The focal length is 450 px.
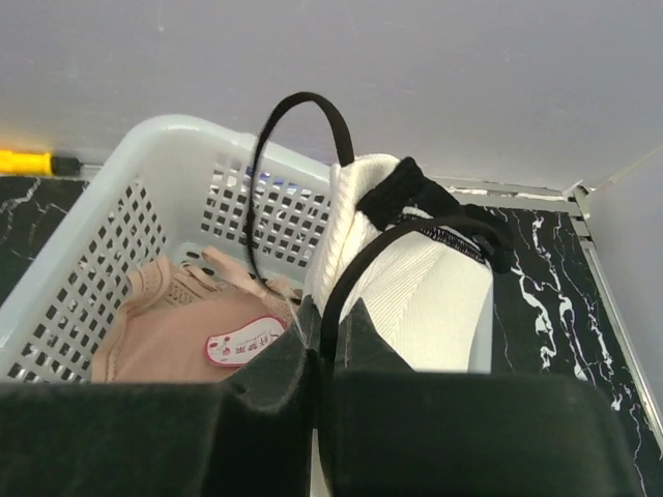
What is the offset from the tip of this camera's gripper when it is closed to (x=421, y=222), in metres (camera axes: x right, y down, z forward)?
(0.027, -0.028, -0.007)

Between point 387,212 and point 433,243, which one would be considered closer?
point 387,212

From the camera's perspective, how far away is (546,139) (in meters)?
0.470

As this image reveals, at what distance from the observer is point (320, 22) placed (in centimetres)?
30.8

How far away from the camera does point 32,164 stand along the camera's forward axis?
1.207 ft

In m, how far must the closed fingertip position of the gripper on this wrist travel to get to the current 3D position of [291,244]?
0.214

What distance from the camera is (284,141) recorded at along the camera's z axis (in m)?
0.423

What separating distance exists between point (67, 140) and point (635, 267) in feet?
2.020

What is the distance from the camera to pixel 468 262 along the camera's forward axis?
0.167 meters

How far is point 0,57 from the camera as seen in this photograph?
0.304 meters

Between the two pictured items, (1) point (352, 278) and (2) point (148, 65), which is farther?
(2) point (148, 65)

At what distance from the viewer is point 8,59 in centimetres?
30.6

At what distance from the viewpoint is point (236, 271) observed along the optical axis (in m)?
0.307

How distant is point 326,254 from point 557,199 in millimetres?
536

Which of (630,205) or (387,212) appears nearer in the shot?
(387,212)

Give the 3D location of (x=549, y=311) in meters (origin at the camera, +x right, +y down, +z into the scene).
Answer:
(0.233, 0.067, 0.465)

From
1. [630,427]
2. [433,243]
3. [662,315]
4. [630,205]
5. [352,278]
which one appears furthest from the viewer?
[630,205]

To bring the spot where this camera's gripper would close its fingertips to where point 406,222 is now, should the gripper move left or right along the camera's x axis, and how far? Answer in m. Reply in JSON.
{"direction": "right", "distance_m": 0.022}

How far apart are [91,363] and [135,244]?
81 mm

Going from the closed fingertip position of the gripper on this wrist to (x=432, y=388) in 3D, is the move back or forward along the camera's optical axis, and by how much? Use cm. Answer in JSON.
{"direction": "back", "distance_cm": 11.7}

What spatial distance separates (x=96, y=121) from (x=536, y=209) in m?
0.467

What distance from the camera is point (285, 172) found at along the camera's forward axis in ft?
1.034

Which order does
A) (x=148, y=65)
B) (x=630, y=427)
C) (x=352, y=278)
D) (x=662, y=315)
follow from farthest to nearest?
(x=662, y=315) > (x=630, y=427) > (x=148, y=65) > (x=352, y=278)

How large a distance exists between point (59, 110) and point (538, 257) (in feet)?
1.563

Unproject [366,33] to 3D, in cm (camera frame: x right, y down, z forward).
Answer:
(2.5, -15.3, 32.0)

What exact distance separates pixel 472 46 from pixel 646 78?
0.621 ft

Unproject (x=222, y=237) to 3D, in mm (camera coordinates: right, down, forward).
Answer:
(-87, -9, 365)
